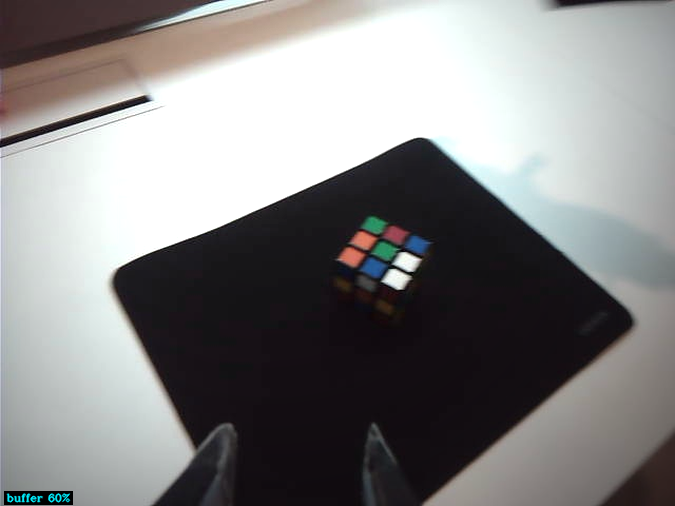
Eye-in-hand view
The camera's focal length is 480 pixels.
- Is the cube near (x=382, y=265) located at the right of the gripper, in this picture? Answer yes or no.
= Yes.
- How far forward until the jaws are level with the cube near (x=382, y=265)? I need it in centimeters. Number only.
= 25.1
